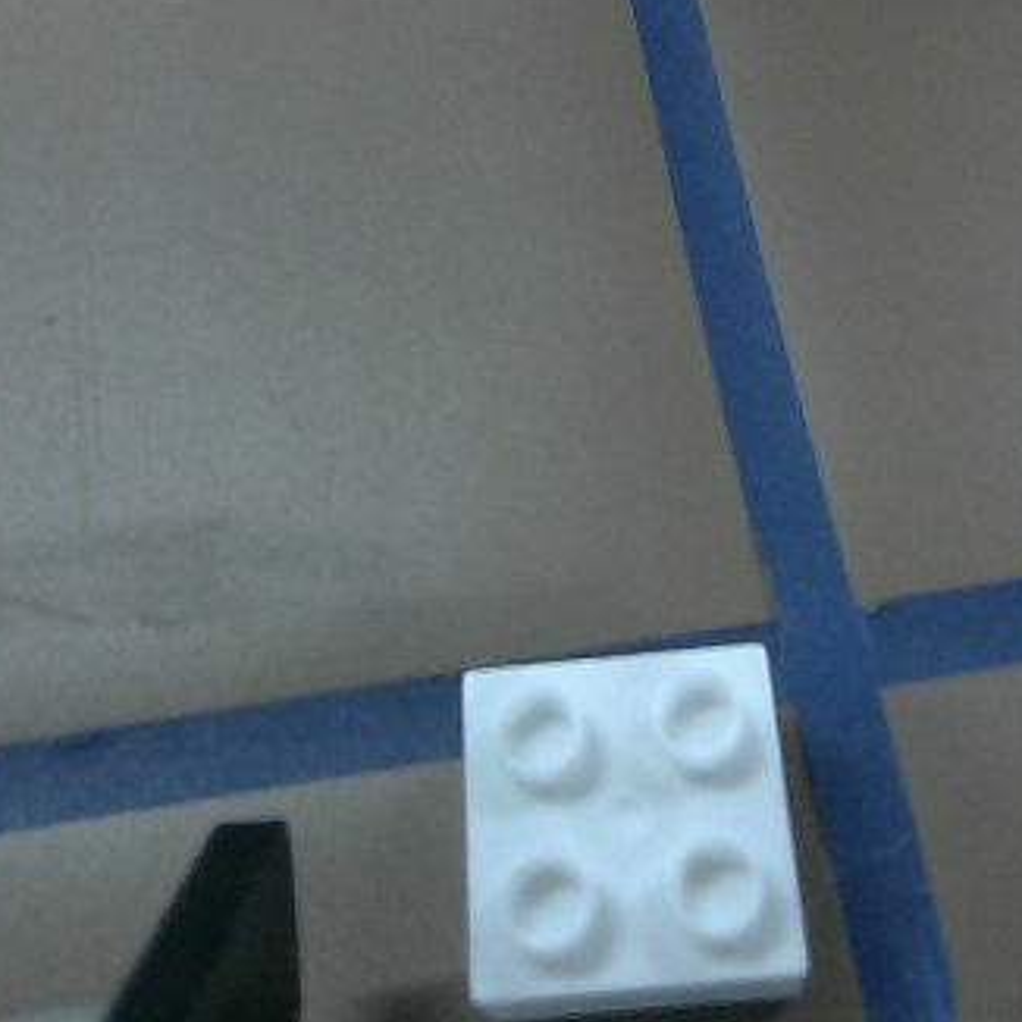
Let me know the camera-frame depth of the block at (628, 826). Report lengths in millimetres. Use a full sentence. Along the camera's viewing axis, the block at (628, 826) is 142 mm out.
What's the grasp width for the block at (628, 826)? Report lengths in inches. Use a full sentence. The real-world width of the block at (628, 826) is close to 1.2 in.
